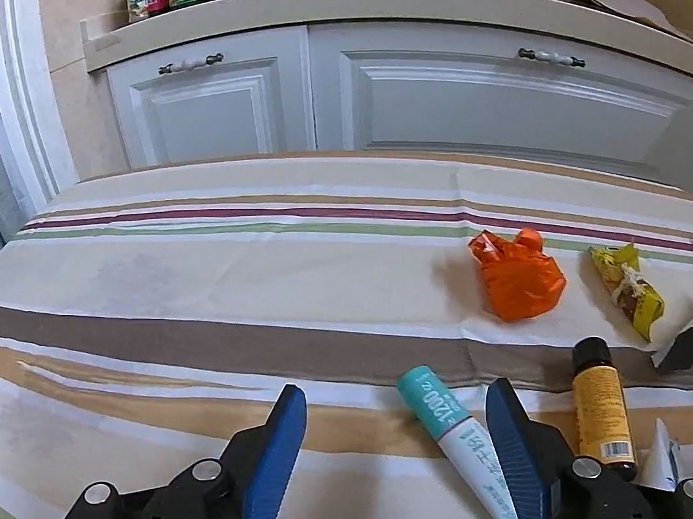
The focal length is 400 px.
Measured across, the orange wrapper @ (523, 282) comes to 3.9 cm.
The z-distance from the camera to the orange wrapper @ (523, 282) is 19.4 cm.
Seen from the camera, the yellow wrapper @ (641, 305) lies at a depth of 19.7 cm.
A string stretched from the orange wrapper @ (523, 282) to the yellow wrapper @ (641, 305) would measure 7.9 cm.
